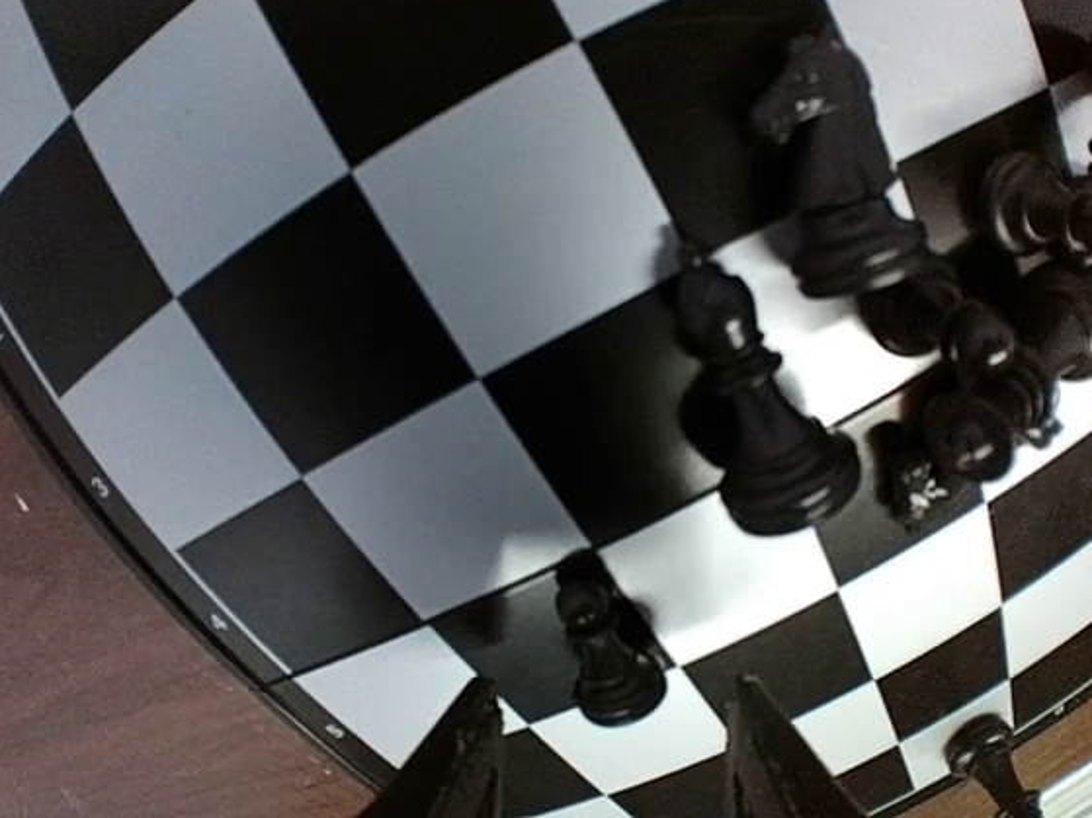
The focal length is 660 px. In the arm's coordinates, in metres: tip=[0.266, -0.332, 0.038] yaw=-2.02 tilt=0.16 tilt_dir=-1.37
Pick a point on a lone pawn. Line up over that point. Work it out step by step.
Lone pawn: at (610, 649)
Where the gripper would land: (612, 687)
Gap right in the picture ≈ 0.001 m
Gap up in the picture ≈ 0.008 m
Picture right, in the arm's axes = (cos(yaw), sin(yaw)) = (cos(-2.02), sin(-2.02)) = (-0.434, -0.901)
Picture up, in the arm's axes = (-sin(yaw), cos(yaw)) = (0.901, -0.434)
Move = gap right · picture right + gap up · picture up = 0.001 · (-0.434, -0.901) + 0.008 · (0.901, -0.434) = (0.007, -0.004) m
New position = tip + move = (0.266, -0.332) + (0.007, -0.004) = (0.273, -0.336) m
Distance to move = √(0.007² + (-0.004)²) = 0.008 m
Lined up already (within 0.02 m)? 0.008 < 0.02, so yes
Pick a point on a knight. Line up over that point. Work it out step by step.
Knight: at (837, 174)
Where the gripper would land: (612, 687)
Gap right in the picture ≈ 0.025 m
Gap up in the picture ≈ 0.079 m
Picture right, in the arm's axes = (cos(yaw), sin(yaw)) = (cos(-2.02), sin(-2.02)) = (-0.434, -0.901)
Picture up, in the arm's axes = (-sin(yaw), cos(yaw)) = (0.901, -0.434)
Move = gap right · picture right + gap up · picture up = 0.025 · (-0.434, -0.901) + 0.079 · (0.901, -0.434) = (0.060, -0.057) m
New position = tip + move = (0.266, -0.332) + (0.060, -0.057) = (0.326, -0.389) m
Distance to move = √(0.060² + (-0.057)²) = 0.083 m
Lined up already (within 0.02 m)? 0.083 ≥ 0.02, so no
